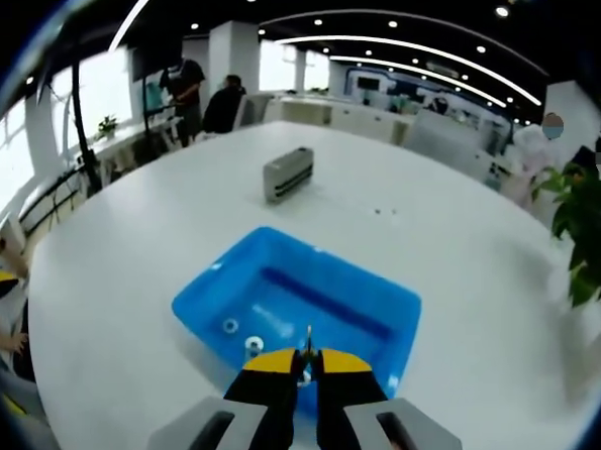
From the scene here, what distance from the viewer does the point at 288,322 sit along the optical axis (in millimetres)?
185

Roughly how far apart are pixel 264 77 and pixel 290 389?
17.534 feet

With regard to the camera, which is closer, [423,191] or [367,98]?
[423,191]

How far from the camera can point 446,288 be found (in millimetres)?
221

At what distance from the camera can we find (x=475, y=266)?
0.251m

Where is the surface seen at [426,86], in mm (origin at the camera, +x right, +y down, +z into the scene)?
(2864, -3332, 3560)

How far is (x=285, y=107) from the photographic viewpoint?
8.991ft

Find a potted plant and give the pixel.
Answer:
(590,230)

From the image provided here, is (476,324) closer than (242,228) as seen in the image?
Yes

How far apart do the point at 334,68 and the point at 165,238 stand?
621.7cm

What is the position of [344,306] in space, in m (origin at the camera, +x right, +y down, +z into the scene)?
(0.043, 0.079, 0.194)

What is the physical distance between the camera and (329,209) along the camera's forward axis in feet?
1.134

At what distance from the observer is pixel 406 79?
377.9cm

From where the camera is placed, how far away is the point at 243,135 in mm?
744

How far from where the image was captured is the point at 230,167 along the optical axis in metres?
0.482

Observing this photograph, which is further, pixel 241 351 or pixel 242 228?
pixel 242 228

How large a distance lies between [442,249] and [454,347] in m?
0.167

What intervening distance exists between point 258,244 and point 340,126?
8.290 feet
